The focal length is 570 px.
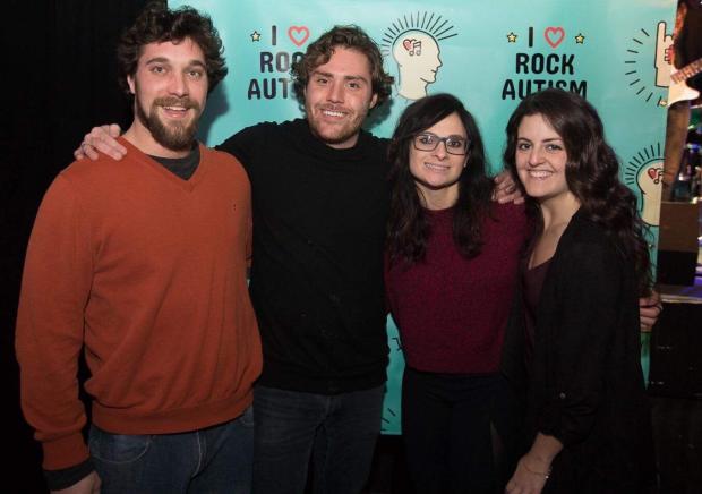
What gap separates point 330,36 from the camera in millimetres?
2020

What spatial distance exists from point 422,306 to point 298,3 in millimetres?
1331

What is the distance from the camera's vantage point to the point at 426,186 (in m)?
2.04

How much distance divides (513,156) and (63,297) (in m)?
1.44

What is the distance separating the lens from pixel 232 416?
5.53 feet

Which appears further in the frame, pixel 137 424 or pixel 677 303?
pixel 677 303

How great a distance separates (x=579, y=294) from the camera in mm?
1502

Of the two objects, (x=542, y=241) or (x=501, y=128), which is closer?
(x=542, y=241)

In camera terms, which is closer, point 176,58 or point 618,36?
point 176,58

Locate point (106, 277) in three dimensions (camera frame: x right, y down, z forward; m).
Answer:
(-0.63, 0.08, 1.48)

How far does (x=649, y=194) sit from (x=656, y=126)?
0.28m

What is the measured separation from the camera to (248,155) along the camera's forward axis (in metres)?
1.95

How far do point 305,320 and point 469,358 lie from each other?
1.86 feet

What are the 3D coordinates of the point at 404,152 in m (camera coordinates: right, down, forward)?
(0.19, -0.33, 2.02)

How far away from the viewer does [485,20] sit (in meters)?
2.36

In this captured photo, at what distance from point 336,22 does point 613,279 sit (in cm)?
150

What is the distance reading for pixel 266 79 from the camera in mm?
2391

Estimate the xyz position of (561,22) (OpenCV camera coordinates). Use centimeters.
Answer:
(86, -92, 235)

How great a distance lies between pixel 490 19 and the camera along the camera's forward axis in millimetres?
2357

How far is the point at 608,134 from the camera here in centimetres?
240

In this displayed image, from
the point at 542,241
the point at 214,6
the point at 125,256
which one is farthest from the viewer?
the point at 214,6

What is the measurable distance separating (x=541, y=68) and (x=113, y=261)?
1833 millimetres

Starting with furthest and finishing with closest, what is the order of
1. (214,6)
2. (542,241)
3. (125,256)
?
1. (214,6)
2. (542,241)
3. (125,256)
